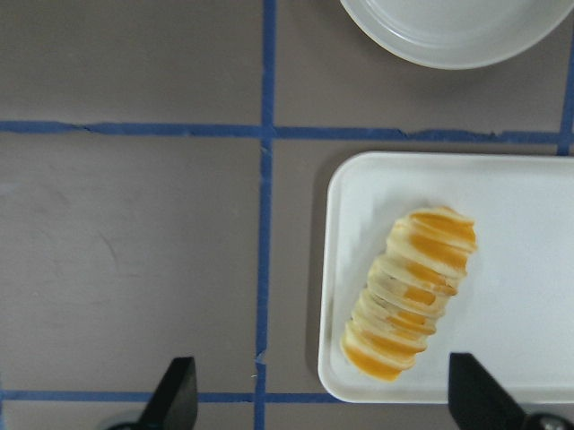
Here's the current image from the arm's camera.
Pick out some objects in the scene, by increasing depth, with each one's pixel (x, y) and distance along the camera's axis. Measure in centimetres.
white plate: [446, 34]; 31.0 cm
bread roll: [410, 286]; 31.3 cm
white plate: [514, 310]; 36.2 cm

